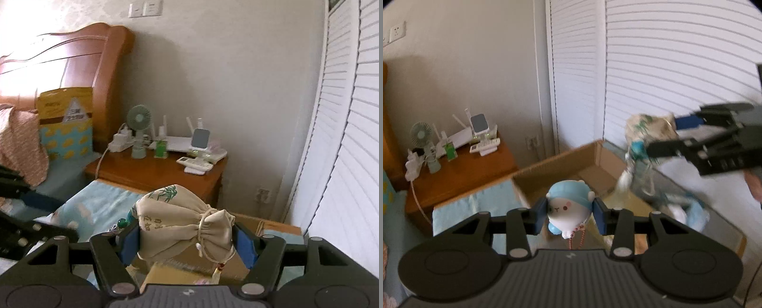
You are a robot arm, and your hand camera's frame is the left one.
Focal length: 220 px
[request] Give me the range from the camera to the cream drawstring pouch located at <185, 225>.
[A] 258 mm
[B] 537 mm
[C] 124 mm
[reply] [C]
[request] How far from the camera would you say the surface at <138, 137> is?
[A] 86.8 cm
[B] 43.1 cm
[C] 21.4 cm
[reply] [A]
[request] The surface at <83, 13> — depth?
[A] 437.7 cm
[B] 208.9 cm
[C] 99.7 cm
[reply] [C]
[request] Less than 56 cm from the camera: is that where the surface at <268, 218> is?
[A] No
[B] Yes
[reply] [A]
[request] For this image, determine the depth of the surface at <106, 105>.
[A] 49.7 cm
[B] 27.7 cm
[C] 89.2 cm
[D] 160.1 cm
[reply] [C]
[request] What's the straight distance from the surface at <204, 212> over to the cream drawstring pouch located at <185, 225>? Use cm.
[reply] 1.5 cm.
